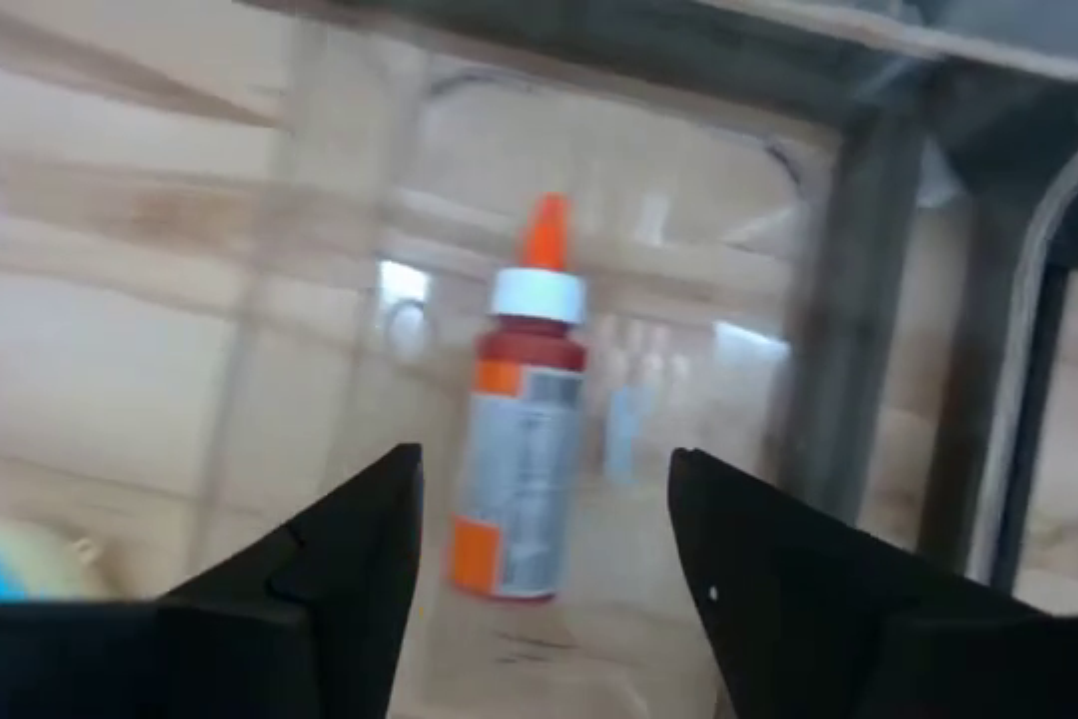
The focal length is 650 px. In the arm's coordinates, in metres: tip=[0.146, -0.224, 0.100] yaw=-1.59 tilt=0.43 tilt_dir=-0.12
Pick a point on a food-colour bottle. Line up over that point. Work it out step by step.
Food-colour bottle: at (530, 368)
Where the gripper would land: (515, 450)
Error right in the picture ≈ 0.005 m
Error up in the picture ≈ 0.023 m
Picture right, in the arm's axes = (cos(yaw), sin(yaw)) = (cos(-1.59), sin(-1.59)) = (-0.019, -1.000)
Picture up, in the arm's axes = (-sin(yaw), cos(yaw)) = (1.000, -0.019)
Move = error right × picture right + error up × picture up = 0.005 × (-0.019, -1.000) + 0.023 × (1.000, -0.019) = (0.023, -0.005) m
Target = tip + move = (0.146, -0.224) + (0.023, -0.005) = (0.169, -0.229) m
Distance to move = √(0.023² + (-0.005)²) = 0.024 m
Already lined up (within 0.02 m)? 0.024 ≥ 0.02, so no
